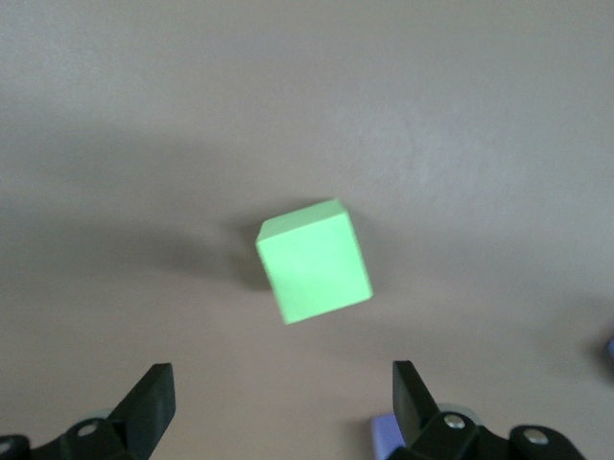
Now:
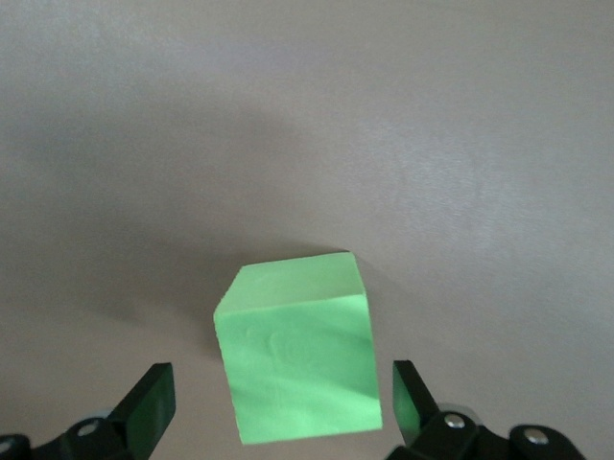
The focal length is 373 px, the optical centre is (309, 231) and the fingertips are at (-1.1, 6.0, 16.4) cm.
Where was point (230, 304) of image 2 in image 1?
[265, 235]
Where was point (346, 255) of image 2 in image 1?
[333, 200]
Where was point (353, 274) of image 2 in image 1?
[339, 206]
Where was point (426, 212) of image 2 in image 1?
[381, 163]
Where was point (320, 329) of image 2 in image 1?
[323, 238]
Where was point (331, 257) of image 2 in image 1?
[323, 203]
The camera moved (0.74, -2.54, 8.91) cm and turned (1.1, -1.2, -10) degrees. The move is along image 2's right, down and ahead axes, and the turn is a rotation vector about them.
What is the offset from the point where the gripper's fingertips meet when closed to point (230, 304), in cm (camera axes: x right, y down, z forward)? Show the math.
Match in image 1: (265, 235)
Lens distortion: small
With the camera's turn undone = (265, 235) rotated by (-1.1, 1.2, 10) degrees = (272, 235)
Disparity in y = 235 - 304 = -69 px
Pixels from centre = 235 - 231 = 4 px
Depth = (focal length * move down - pixels from centre * move ahead) / disparity = (373 * (-2.54) - 4 * 8.91) / (-69) = (-947.42 - 35.64) / (-69) = -983.06 / (-69) = 14.2 cm
Right of the camera = (x - centre x) * depth / focal length = (230 - 309) * 14.2 / 373 = -3.0 cm
Down from the camera = (y - centre y) * depth / focal length = (304 - 231) * 14.2 / 373 = 2.8 cm
Offset = (right, down, depth) - fingertips = (-3.0, 2.8, 14.2) - (-1.1, 6.0, 16.4) = (-1.9, -3.2, -2.2) cm
Is that point where the fingertips would close? no
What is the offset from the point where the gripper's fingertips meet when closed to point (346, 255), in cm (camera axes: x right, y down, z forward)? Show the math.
Match in image 1: (333, 200)
Lens distortion: small
With the camera's turn undone = (333, 200) rotated by (-1.1, 1.2, 10) degrees = (345, 212)
Disparity in y = 212 - 255 = -43 px
Pixels from centre = 212 - 231 = -19 px
Depth = (focal length * move down - pixels from centre * move ahead) / disparity = (373 * (-2.54) - (-19) * 8.91) / (-43) = (-947.42 - (-169.29)) / (-43) = -778.13 / (-43) = 18.1 cm
Right of the camera = (x - centre x) * depth / focal length = (346 - 309) * 18.1 / 373 = 1.8 cm
Down from the camera = (y - centre y) * depth / focal length = (255 - 231) * 18.1 / 373 = 1.2 cm
Offset = (right, down, depth) - fingertips = (1.8, 1.2, 18.1) - (-1.1, 6.0, 16.4) = (2.9, -4.8, 1.7) cm
Is that point where the fingertips would close? no
